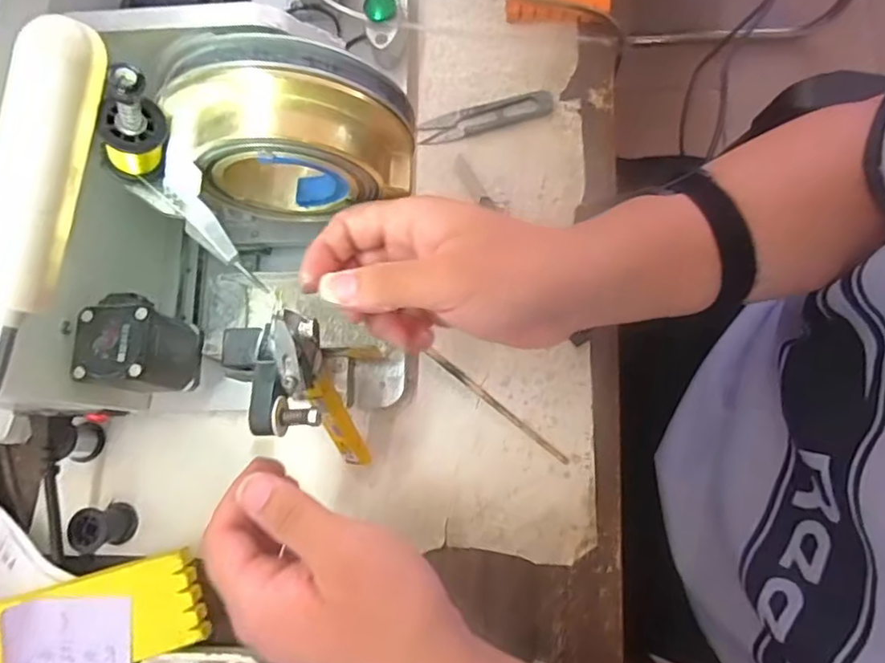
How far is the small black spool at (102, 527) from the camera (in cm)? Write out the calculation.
Opposite edges: (66, 537), (139, 522)
Physical size ≈ 4.9 cm
Apparent size = √((139 - 66)² + (537 - 522)²) = 75 px
Focal length ≈ 600 px
Distance = focal length × physical size / apparent size = 600 × 4.9 / 75 = 39.2 cm
